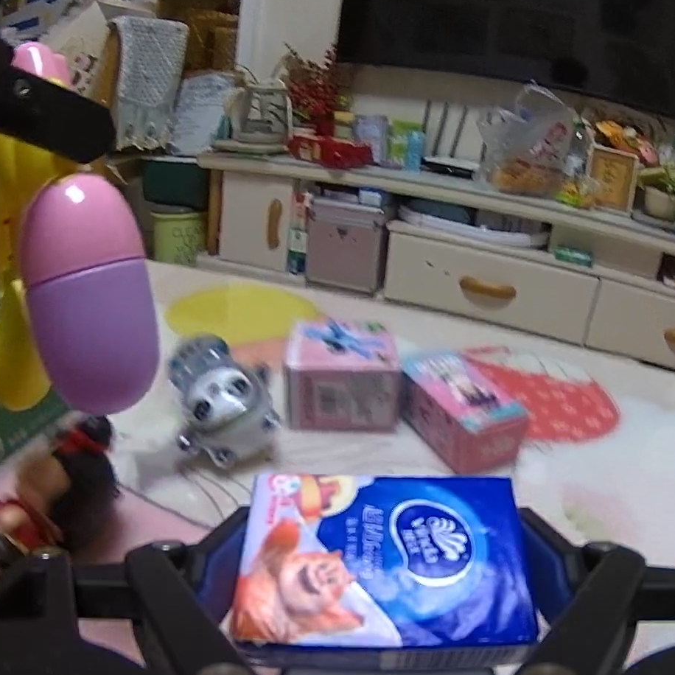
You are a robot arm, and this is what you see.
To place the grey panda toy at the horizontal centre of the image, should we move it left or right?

Right

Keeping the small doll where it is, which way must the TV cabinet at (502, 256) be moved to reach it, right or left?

Left

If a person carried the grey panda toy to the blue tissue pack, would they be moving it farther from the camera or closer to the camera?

Closer

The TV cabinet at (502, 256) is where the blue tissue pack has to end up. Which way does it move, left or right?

Right

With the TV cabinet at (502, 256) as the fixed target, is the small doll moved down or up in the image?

Up

